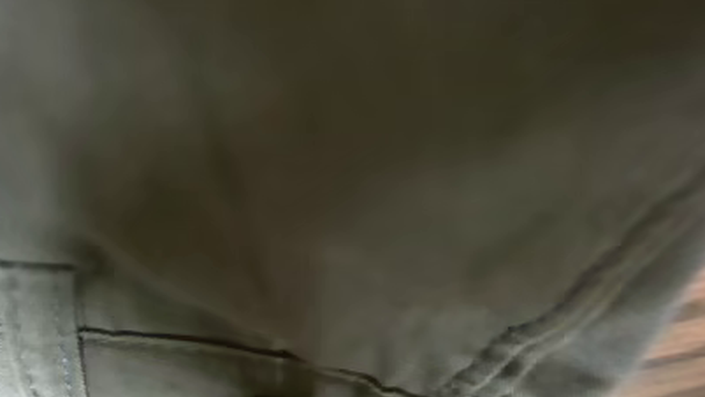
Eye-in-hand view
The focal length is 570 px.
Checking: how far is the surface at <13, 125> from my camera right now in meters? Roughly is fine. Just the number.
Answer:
0.07
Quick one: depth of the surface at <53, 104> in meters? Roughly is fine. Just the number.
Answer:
0.07
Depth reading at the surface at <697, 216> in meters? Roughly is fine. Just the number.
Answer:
0.08
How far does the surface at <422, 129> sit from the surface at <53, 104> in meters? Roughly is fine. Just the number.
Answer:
0.05
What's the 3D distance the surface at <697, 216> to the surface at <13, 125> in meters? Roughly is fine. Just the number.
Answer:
0.09
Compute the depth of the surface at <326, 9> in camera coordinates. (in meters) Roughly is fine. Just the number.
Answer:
0.06
